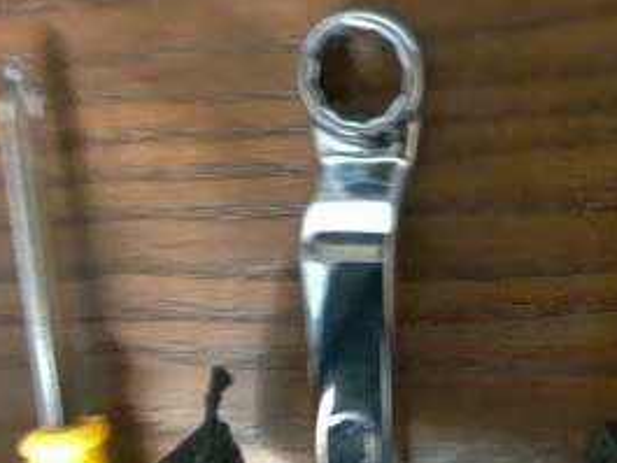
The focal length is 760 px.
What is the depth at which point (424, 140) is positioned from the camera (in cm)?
9.6

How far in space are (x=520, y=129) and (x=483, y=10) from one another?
1.5 centimetres

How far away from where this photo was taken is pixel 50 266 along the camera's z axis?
0.377 ft

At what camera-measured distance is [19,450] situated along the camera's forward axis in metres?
0.12

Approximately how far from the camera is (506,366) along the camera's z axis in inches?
3.80

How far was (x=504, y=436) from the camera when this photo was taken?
0.322 feet

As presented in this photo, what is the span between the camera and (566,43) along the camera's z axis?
88 mm

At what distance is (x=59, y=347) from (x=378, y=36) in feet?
0.21

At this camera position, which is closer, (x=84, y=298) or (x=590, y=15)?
(x=590, y=15)

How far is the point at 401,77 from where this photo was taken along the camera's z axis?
9.4 cm

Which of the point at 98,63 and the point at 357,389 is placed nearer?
the point at 357,389

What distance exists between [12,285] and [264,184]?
43mm

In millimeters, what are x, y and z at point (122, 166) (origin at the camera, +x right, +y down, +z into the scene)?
(-26, -9, 110)

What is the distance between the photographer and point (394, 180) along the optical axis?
9.1cm

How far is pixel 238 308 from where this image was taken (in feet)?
0.35

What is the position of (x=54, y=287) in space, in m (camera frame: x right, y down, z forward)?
(-0.036, 0.008, 0.116)

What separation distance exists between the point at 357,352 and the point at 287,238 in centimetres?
2.2

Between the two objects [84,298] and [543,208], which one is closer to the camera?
[543,208]

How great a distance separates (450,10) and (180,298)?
5.4 cm

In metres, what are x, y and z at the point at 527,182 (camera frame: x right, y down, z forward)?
(0.028, -0.006, 0.092)

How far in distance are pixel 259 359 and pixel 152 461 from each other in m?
0.02
